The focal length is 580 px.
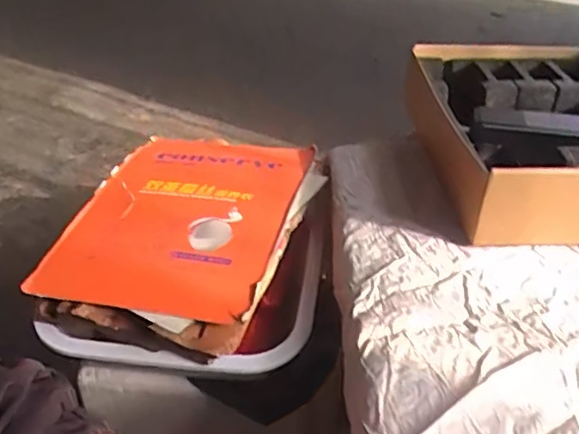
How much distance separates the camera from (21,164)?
1782 millimetres

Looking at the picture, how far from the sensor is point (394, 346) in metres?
0.48

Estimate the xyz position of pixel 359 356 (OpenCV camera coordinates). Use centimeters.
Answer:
(5.9, 11.8, 48.7)

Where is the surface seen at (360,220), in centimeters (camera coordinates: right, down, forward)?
(7.7, 0.4, 62.6)

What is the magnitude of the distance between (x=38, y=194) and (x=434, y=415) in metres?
1.42

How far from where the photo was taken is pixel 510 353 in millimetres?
469

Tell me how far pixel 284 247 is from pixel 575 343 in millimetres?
296

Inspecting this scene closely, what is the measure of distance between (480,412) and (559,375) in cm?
7.9

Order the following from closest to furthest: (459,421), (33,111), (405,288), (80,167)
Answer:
(459,421) < (405,288) < (80,167) < (33,111)

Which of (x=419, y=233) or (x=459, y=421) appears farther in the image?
(x=419, y=233)

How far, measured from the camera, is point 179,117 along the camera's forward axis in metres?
1.92

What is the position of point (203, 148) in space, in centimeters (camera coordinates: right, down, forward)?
(-11.8, -9.3, 78.5)

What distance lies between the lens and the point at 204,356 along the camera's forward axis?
1.771 ft

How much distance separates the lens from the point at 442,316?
19.89 inches

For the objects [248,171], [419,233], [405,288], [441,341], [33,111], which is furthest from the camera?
[33,111]

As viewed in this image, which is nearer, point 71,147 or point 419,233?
point 419,233

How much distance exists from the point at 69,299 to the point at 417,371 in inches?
13.37

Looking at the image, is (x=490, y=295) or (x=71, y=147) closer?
(x=490, y=295)

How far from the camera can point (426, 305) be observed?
1.692 ft

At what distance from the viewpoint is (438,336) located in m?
0.49

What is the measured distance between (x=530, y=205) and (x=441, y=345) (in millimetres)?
172

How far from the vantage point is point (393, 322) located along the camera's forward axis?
1.656 ft
